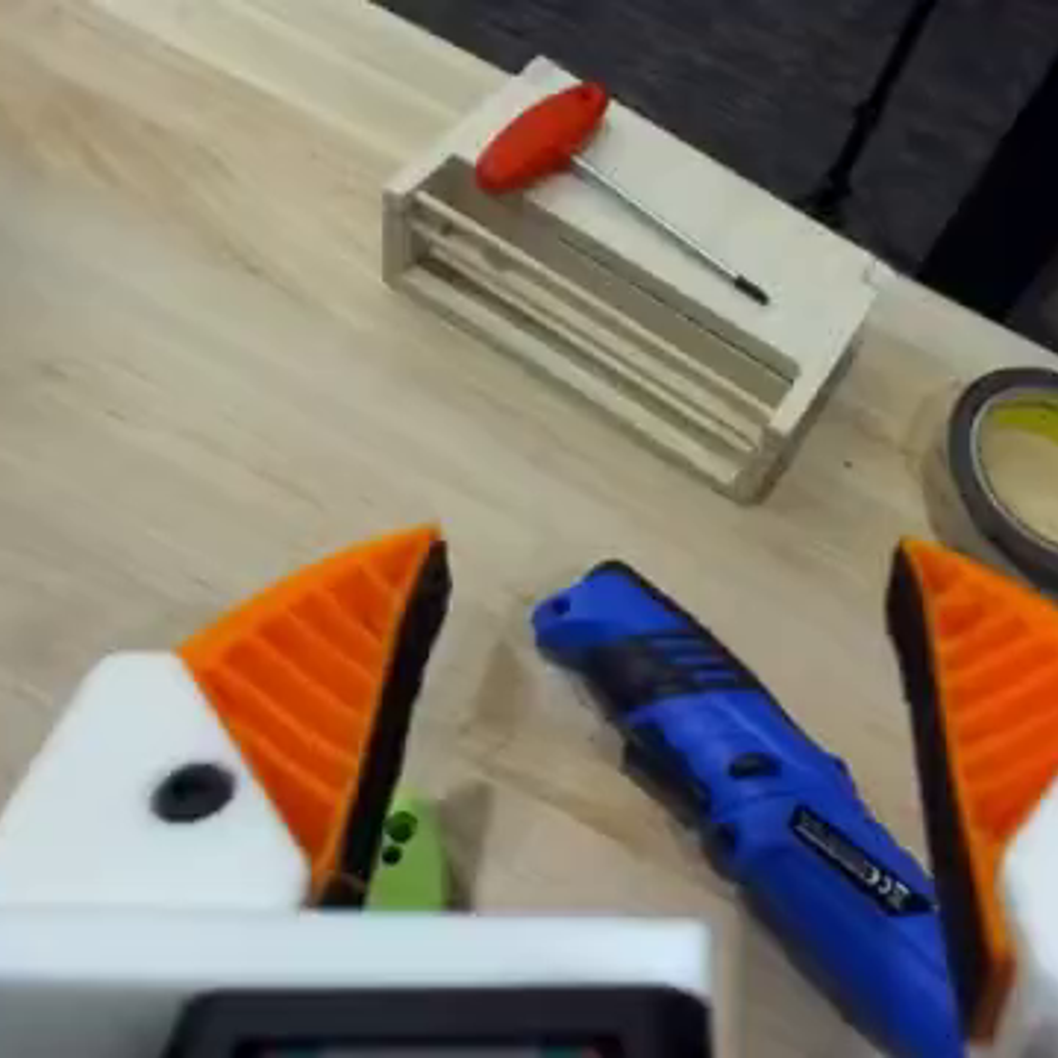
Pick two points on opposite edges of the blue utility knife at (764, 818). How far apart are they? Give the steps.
Actual span ≈ 5.3 cm
Edge pixels: (712, 862), (836, 758)
Apparent span = sqrt((836 - 712)^2 + (862 - 758)^2) = 162 px
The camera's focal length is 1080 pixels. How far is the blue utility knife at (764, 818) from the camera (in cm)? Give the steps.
Depth = focal length * actual span / apparent span = 1080 * 5.3 / 162 = 35.3 cm
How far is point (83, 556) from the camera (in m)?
0.372
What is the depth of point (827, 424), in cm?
47.3
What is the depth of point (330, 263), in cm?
45.7
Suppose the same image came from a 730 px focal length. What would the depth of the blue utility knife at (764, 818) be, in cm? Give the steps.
Depth = focal length * actual span / apparent span = 730 * 5.3 / 162 = 23.9 cm
